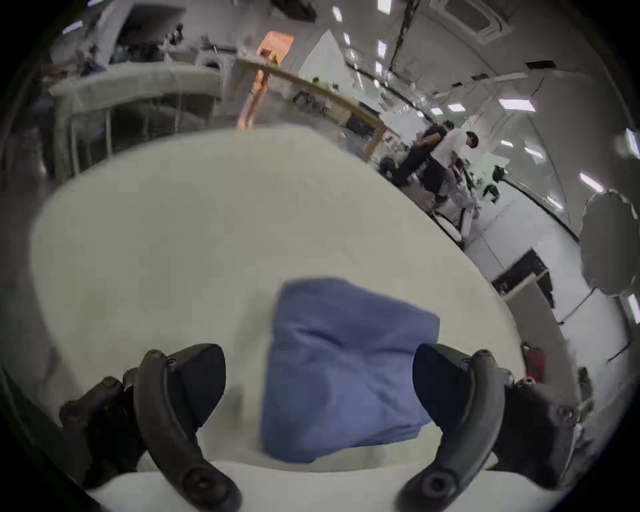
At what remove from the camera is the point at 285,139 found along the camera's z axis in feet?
1.914

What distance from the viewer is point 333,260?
0.288m

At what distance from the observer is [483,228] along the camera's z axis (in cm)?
269.5

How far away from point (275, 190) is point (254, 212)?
0.295 feet

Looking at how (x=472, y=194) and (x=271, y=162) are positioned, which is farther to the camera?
(x=472, y=194)

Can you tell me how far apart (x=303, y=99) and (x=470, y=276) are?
22.071 ft

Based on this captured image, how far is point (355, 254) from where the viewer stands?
328 millimetres

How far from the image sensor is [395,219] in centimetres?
58.0

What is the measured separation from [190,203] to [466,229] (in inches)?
122.03

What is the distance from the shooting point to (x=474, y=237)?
9.377ft

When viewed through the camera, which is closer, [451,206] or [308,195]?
[308,195]

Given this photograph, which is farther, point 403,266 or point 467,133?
point 467,133

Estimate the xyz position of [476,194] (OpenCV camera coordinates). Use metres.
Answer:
(2.027, -0.810, 1.818)

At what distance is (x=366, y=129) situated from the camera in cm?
639.1

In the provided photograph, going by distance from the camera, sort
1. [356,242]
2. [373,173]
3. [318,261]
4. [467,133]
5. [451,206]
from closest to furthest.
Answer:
[318,261] → [356,242] → [373,173] → [467,133] → [451,206]

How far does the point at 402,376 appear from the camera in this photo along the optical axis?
0.656 feet

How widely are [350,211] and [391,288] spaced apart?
208 mm

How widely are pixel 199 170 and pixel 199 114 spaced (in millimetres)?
1511

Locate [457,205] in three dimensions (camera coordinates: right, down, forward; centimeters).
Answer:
(221.9, -82.8, 247.7)

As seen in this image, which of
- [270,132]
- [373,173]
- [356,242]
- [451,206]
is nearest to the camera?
[356,242]

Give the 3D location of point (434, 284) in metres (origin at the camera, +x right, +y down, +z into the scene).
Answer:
(0.295, 0.072, 0.431)

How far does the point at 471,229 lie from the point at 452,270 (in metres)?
3.536

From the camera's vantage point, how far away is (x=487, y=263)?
238.8cm
